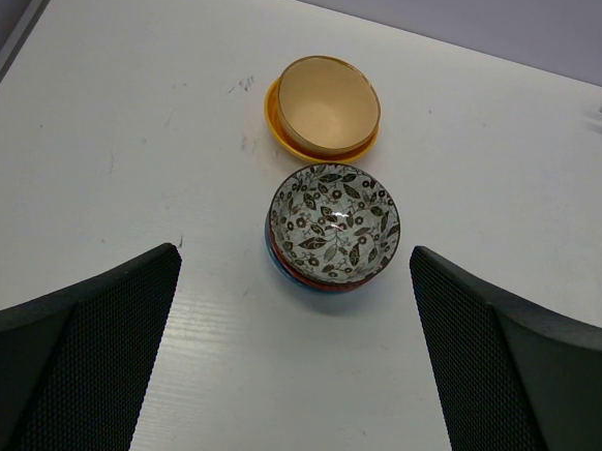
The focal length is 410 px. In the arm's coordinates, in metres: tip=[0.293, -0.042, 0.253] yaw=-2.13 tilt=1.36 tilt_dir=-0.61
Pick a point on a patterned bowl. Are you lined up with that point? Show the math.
Patterned bowl: at (334, 218)
Going straight down, the gripper lands at: (237, 345)
Offset right in the image ≈ 0.083 m
Offset up in the image ≈ 0.120 m
Image right, in the arm's axes = (cos(yaw), sin(yaw)) = (cos(-2.13), sin(-2.13)) = (-0.531, -0.848)
Image up, in the arm's axes = (-sin(yaw), cos(yaw)) = (0.848, -0.531)
Move = offset right * image right + offset up * image up = 0.083 * (-0.531, -0.848) + 0.120 * (0.848, -0.531) = (0.058, -0.134) m
Target = tip + move = (0.293, -0.042) + (0.058, -0.134) = (0.351, -0.176) m
Distance to move = sqrt(0.058^2 + (-0.134)^2) = 0.146 m
Lined up (within 0.02 m)? 0.146 >= 0.02, so no
